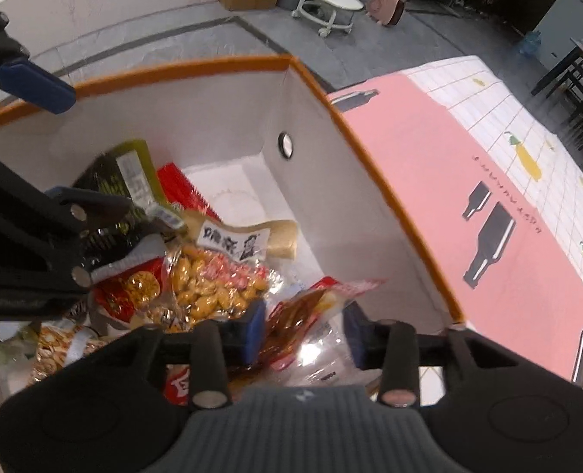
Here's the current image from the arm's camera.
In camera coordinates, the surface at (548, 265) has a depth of 37 cm.
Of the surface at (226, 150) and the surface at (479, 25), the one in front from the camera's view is the surface at (226, 150).
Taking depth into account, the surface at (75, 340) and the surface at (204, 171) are 18 cm apart.
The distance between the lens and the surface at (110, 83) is 15 cm.
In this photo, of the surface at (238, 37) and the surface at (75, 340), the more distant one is the surface at (238, 37).
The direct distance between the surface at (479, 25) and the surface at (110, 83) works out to 421 cm.
